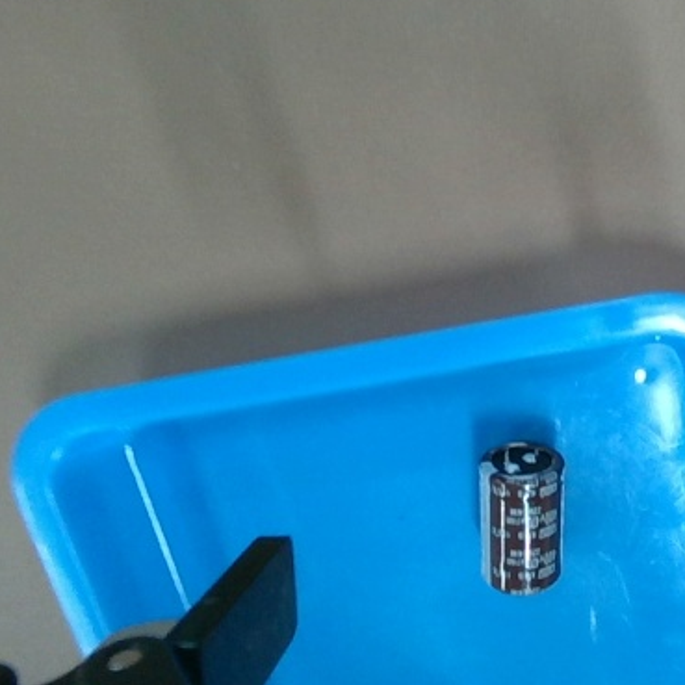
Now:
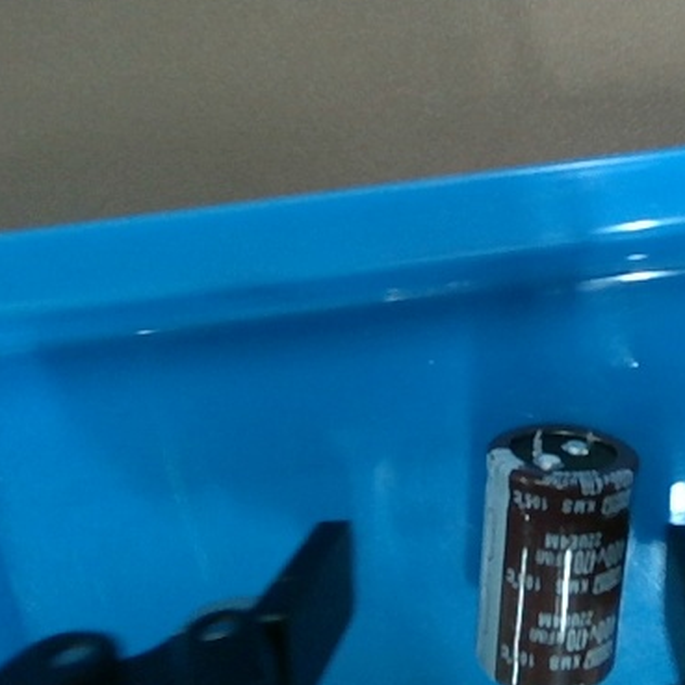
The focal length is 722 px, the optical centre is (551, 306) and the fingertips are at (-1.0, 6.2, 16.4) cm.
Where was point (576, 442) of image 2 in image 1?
[529, 454]
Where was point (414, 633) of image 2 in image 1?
[448, 562]
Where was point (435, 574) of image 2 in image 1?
[453, 522]
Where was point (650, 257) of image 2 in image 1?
[569, 347]
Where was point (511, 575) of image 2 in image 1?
[494, 530]
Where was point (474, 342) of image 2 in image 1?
[470, 397]
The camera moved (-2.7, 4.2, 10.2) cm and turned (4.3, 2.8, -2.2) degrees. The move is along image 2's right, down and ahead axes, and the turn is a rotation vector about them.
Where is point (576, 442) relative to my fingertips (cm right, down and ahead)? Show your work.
In image 1: (529, 454)
Lens distortion: small
Corrected for the turn = (529, 454) rotated by (-4.3, -2.8, 2.2) degrees = (486, 510)
Shift in x = 486 - 576 = -90 px
Pixels from centre = 486 - 551 = -65 px
Depth = (focal length × move right - pixels from centre × move ahead) / shift = (722 × (-2.7) - (-65) × 10.2) / (-90) = (-1949.4 - (-663)) / (-90) = -1286.4 / (-90) = 14.3 cm
Right of the camera = (x - centre x) × depth / focal length = (576 - 551) × 14.3 / 722 = 0.5 cm
Down from the camera = (y - centre y) × depth / focal length = (442 - 306) × 14.3 / 722 = 2.7 cm
From the fingertips = (right, down, depth) - fingertips = (0.5, 2.7, 14.3) - (-1.0, 6.2, 16.4) = (1.5, -3.5, -2.1) cm
Between the fingers? no
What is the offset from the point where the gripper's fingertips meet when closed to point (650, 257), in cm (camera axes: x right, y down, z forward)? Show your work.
In image 1: (569, 347)
Lens distortion: small
Corrected for the turn = (569, 347) rotated by (-4.3, -2.8, 2.2) degrees = (531, 402)
Shift in y = 402 - 257 = 145 px
Pixels from centre = 402 - 306 = 96 px
Depth = (focal length × move down - pixels from centre × move ahead) / shift = (722 × 4.2 - 96 × 10.2) / 145 = (3032.4 - 979.2) / 145 = 2053.2 / 145 = 14.2 cm
Right of the camera = (x - centre x) × depth / focal length = (650 - 551) × 14.2 / 722 = 1.9 cm
Down from the camera = (y - centre y) × depth / focal length = (257 - 306) × 14.2 / 722 = -1.0 cm
From the fingertips = (right, down, depth) - fingertips = (1.9, -1.0, 14.2) - (-1.0, 6.2, 16.4) = (2.9, -7.2, -2.2) cm
Between the fingers? no
